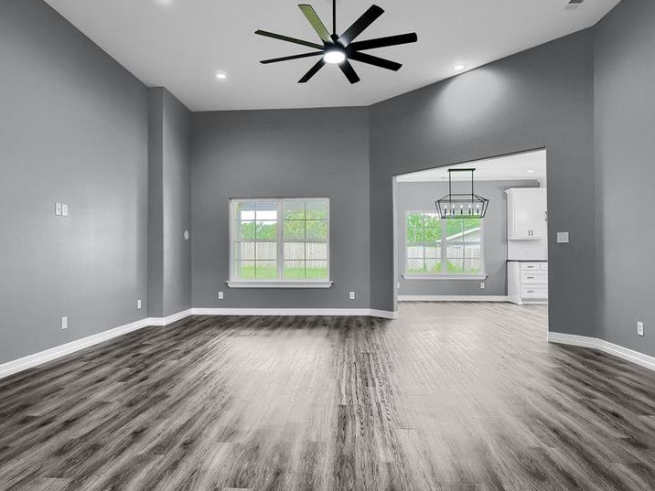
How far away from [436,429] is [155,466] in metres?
1.45

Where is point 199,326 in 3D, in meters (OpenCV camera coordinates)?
(-1.77, 1.13, 5.12)

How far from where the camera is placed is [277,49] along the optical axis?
4433mm

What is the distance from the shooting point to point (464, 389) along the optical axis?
274 centimetres

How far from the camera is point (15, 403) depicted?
2404mm

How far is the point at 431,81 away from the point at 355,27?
2696 millimetres

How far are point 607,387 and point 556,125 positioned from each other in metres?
2.92

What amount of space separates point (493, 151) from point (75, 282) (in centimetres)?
512

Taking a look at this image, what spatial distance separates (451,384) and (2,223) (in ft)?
12.5

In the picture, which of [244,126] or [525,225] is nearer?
[244,126]

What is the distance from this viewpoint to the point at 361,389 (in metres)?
2.74

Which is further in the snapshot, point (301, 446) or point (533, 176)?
point (533, 176)

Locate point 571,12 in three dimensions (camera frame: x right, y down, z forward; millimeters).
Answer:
(2452, -2349, 3890)

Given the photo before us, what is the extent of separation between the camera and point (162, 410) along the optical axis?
2306mm

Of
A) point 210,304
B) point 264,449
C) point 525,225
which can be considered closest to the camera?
point 264,449

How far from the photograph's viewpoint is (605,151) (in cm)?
399

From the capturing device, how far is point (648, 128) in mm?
3438

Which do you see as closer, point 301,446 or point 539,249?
point 301,446

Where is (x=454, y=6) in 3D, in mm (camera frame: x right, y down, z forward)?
(1227, -2320, 3718)

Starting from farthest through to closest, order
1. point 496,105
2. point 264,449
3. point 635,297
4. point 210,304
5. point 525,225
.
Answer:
point 525,225
point 210,304
point 496,105
point 635,297
point 264,449

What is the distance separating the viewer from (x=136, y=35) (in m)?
4.05

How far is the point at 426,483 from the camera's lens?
1584 millimetres

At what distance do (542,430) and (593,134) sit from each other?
345cm
